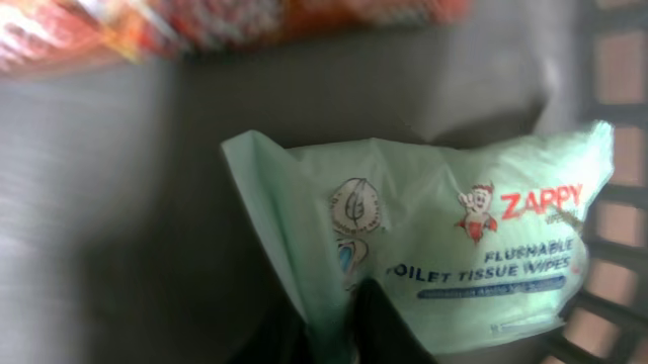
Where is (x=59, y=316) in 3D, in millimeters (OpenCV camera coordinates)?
(-77, 39, 94)

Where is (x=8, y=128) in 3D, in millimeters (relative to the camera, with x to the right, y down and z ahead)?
(-80, -14, 82)

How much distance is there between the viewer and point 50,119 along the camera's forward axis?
0.09 m

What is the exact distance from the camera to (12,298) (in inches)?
3.46

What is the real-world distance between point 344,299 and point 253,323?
0.164 ft

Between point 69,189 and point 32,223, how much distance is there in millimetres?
12

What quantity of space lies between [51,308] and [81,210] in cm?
2.9

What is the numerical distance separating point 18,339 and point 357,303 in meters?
0.09

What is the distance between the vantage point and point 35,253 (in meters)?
0.09

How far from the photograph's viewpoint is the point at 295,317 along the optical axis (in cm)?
7.3

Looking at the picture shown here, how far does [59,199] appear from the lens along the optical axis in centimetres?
8.9

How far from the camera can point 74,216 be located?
0.09m

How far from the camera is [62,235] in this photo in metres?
0.09

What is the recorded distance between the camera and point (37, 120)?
84 mm

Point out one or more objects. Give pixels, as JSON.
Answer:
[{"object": "wipes pack", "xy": [456, 243]}]
